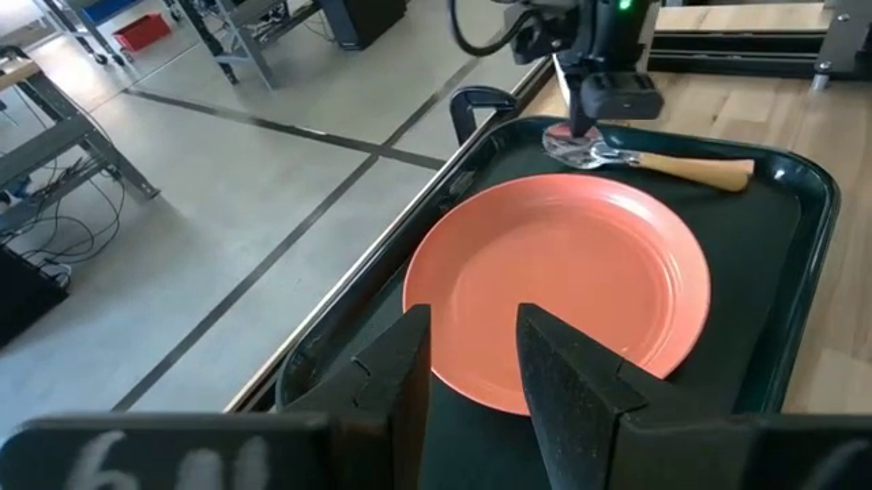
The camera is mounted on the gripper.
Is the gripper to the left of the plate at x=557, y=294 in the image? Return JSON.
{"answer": true}
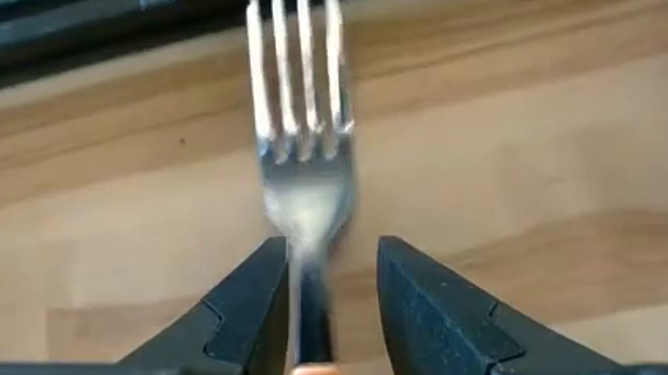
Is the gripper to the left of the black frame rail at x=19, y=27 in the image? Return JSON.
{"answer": false}
